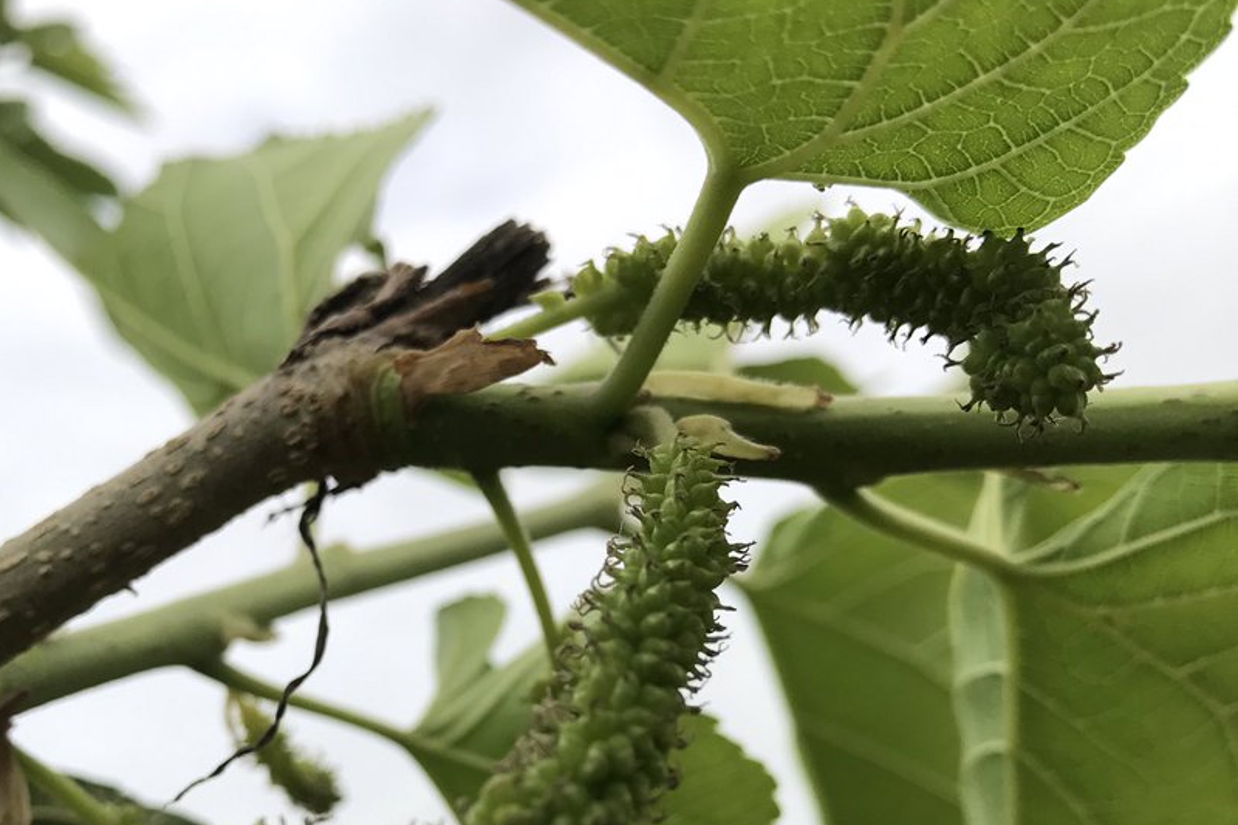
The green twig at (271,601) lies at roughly 205 millimetres from the camera.
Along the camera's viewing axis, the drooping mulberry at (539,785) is 153 millimetres out.
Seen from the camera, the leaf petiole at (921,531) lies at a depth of 189 millimetres.
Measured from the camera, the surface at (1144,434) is 166 millimetres away.
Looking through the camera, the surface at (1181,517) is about 191 millimetres away.
